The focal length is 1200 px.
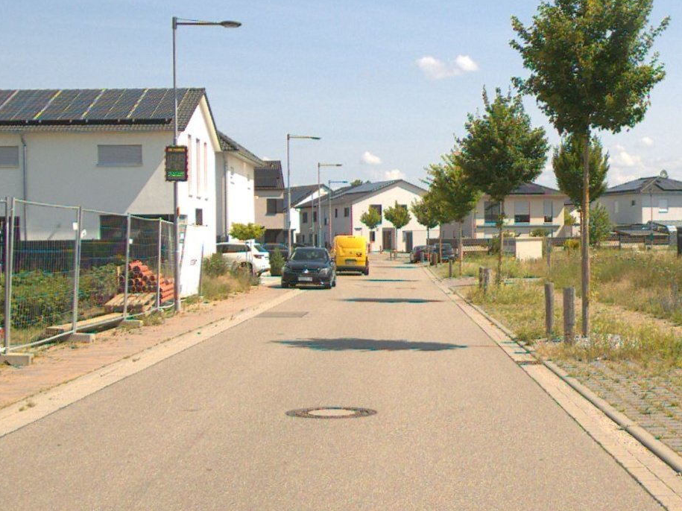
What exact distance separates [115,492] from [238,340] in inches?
481

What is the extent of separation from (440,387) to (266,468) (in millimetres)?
4942

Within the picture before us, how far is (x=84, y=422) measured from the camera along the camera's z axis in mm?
10594

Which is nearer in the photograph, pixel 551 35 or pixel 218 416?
pixel 218 416

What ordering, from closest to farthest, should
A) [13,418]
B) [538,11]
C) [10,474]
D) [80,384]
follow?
[10,474] < [13,418] < [80,384] < [538,11]

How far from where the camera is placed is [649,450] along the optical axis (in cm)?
903

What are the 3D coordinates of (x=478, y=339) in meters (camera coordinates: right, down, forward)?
(2.30, 1.34, 20.05)

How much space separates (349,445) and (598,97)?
1024cm

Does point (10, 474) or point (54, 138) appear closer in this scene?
point (10, 474)

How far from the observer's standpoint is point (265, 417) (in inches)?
429

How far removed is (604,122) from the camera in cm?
1798

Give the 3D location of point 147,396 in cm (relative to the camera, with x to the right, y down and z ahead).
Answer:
(-196, 137, 1256)

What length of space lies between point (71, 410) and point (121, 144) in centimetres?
3489

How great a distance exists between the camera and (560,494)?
24.5ft

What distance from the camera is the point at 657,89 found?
18.0m

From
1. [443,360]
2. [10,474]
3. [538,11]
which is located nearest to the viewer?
[10,474]

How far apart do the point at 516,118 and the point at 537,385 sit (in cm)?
2153

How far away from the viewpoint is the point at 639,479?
792 cm

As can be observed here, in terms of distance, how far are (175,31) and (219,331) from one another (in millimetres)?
9168

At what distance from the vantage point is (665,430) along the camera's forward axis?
9.77 m

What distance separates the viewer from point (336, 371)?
15.1 meters

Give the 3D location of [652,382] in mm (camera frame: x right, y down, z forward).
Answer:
(3411, 1334, 12977)
